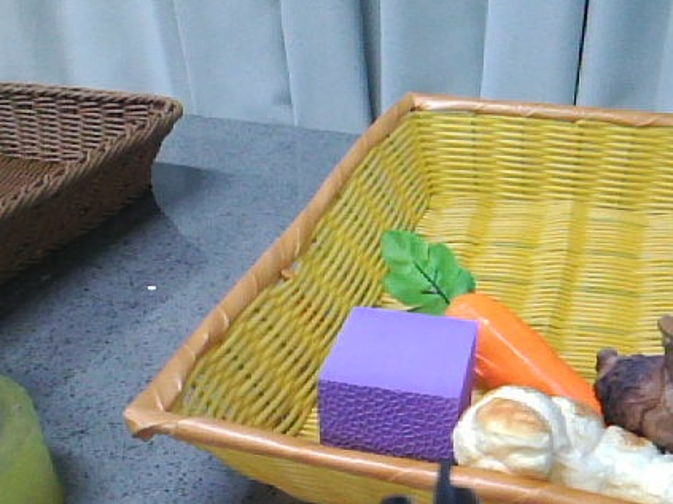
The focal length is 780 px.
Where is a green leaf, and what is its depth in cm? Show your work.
Pixel: (425, 279)
Endpoints: (388, 232), (446, 304)
Size in the image = sqrt((446 - 388)^2 + (304 - 232)^2) = 92 px
True size: about 5.2 cm
Distance = focal length * true size / size in the image = 780 * 5.2 / 92 = 44.1 cm
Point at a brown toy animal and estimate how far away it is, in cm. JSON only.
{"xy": [654, 396], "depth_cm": 31.2}
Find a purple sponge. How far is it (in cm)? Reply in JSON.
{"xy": [396, 372], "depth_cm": 32.1}
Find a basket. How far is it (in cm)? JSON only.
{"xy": [602, 221], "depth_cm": 58.2}
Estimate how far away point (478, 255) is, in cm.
54.3
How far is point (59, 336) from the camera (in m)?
0.470
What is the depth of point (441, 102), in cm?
59.0
